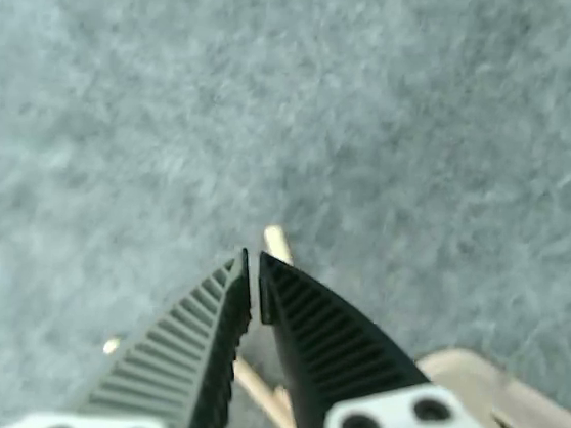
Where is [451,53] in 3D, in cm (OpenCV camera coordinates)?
(5.2, -5.0, 14.3)

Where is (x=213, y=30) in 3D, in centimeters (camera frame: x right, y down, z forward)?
(-2.1, -5.5, 13.8)

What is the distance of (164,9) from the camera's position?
136mm

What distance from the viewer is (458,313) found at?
6.83 inches

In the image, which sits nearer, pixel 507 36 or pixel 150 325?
pixel 150 325

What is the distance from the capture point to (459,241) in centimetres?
16.3

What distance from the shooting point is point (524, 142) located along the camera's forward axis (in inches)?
5.98

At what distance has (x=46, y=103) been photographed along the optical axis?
0.14 m

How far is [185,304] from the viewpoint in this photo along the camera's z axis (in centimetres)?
10.4

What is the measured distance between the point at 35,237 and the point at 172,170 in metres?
0.05

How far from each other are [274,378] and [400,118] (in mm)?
106

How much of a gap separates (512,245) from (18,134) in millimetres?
168

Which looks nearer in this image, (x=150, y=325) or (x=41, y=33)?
(x=150, y=325)

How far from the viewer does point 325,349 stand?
9.1cm

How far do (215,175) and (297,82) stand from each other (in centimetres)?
4.0

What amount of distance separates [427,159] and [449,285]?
49mm

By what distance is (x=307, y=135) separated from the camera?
0.488 ft

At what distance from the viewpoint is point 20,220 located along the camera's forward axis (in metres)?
0.15

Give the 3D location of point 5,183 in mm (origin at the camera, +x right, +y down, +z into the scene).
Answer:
(-89, -10, 151)

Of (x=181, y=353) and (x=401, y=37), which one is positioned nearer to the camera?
(x=181, y=353)

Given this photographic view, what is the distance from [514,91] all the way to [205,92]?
9.8 cm
